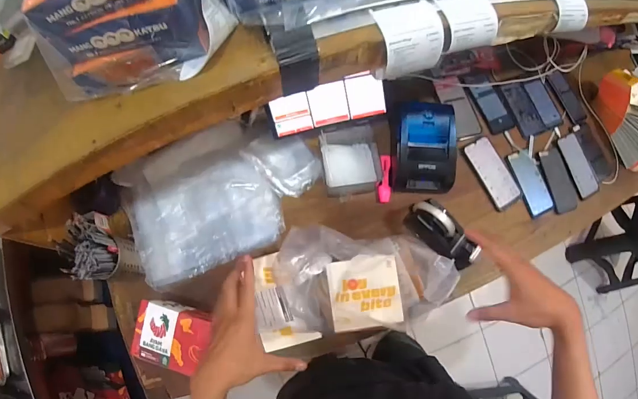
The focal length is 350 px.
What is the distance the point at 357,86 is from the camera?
2.243 ft

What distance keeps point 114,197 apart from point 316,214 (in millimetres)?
471

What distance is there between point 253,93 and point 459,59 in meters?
0.608

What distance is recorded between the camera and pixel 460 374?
4.339ft

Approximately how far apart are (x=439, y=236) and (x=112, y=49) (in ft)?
1.973

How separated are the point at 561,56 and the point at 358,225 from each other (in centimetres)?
86.1

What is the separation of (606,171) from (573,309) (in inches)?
25.78

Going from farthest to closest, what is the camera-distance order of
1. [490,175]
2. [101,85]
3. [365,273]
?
[490,175] → [365,273] → [101,85]

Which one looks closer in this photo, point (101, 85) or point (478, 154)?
point (101, 85)

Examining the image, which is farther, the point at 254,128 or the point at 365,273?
the point at 254,128

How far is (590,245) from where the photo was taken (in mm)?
1265

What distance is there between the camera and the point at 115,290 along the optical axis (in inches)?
26.81

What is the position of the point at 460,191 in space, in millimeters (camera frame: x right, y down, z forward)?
(301, -18, 709)

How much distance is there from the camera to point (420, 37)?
37.3cm

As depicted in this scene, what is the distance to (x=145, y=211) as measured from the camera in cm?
72.7

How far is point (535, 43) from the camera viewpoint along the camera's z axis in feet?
2.569

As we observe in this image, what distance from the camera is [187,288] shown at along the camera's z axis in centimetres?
70.2

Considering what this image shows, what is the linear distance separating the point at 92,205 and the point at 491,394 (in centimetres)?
146.6

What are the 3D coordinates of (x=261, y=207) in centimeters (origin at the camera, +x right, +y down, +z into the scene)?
(-12.0, 1.7, 73.3)

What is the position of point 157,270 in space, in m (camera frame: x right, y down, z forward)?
(-0.351, 0.150, 0.694)

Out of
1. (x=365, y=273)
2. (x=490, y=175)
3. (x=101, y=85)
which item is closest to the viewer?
(x=101, y=85)

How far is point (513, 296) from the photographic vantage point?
366 mm
